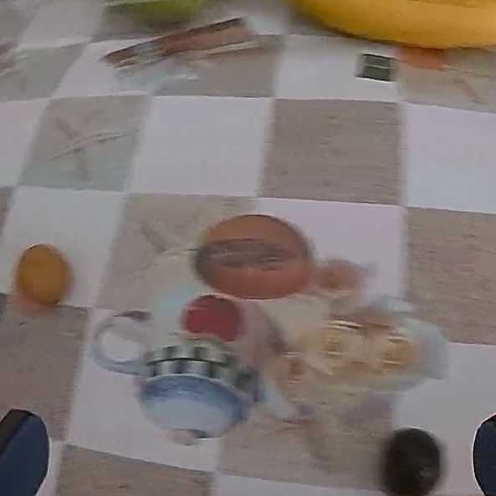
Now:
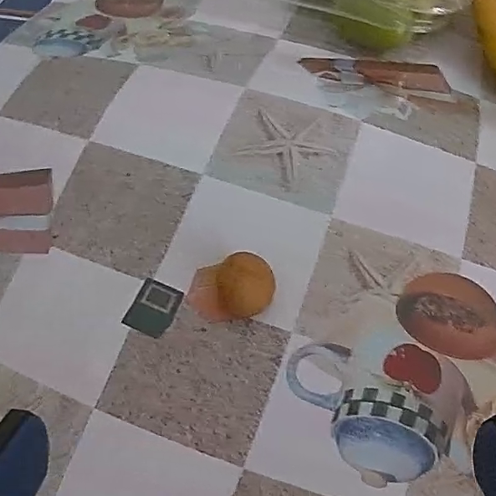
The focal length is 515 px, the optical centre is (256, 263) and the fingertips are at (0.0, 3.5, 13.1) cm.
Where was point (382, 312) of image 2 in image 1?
[177, 269]
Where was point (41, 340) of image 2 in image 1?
out of view
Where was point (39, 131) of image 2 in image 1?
out of view
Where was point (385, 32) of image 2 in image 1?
[173, 2]
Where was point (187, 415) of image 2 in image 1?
[17, 401]
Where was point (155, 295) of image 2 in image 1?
out of view
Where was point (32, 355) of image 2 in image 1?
out of view
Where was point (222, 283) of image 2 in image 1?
[22, 278]
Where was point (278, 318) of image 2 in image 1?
[80, 298]
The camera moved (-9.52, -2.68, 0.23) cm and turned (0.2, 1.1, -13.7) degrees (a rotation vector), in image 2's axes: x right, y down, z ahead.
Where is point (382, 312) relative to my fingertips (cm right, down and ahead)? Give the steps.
In image 1: (177, 269)
Lens distortion: small
Without the rotation = (177, 269) rotated by (-0.2, -1.1, 13.7) degrees = (168, 251)
Parallax in x = 168 - 382 = -214 px
Pixels from centre = 168 - 256 = -88 px
Depth = (focal length · move right - pixels from centre · move ahead) / parallax = (515 · (-9.52) - (-88) · 0.23) / (-214) = (-4902.8 - (-20.24)) / (-214) = -4882.56 / (-214) = 22.8 cm
Right of the camera = (x - centre x) · depth / focal length = (382 - 256) · 22.8 / 515 = 5.6 cm
Down from the camera = (y - centre y) · depth / focal length = (312 - 263) · 22.8 / 515 = 2.2 cm
Offset = (right, down, depth) - fingertips = (5.6, 2.2, 22.8) - (0.0, 3.5, 13.1) = (5.6, -1.3, 9.7) cm
Between the fingers? no
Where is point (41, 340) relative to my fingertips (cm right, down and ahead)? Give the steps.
In image 1: out of view, so can't triangulate
Depth by eye ≈ 21.5 cm
Right of the camera ≈ -9.6 cm
Down from the camera ≈ 3.5 cm
Offset = (right, down, depth) - fingertips = (-9.6, 3.5, 21.5) - (0.0, 3.5, 13.1) = (-9.6, 0.0, 8.4) cm
Between the fingers? no
